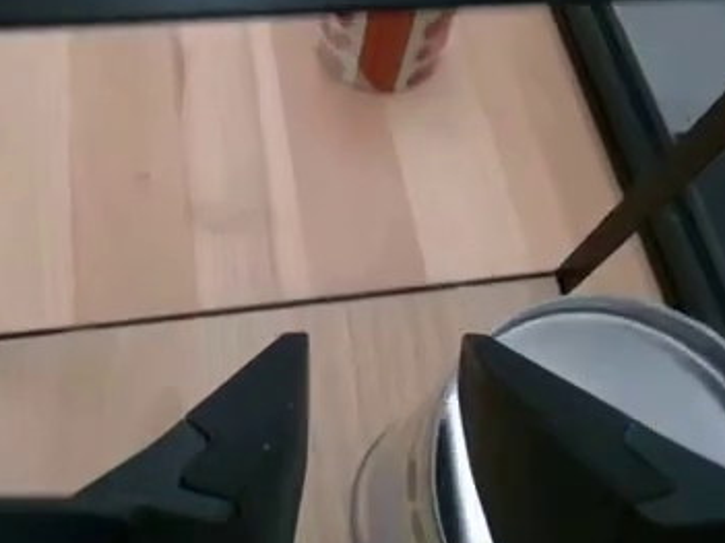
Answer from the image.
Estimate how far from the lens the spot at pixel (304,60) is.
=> It's 316 mm away.
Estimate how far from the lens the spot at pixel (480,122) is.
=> It's 315 mm away.
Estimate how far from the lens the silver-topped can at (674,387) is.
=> It's 127 mm away.
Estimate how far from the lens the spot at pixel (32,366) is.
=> It's 199 mm away.
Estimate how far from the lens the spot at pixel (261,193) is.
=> It's 284 mm away.
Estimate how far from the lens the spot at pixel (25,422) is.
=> It's 192 mm away.
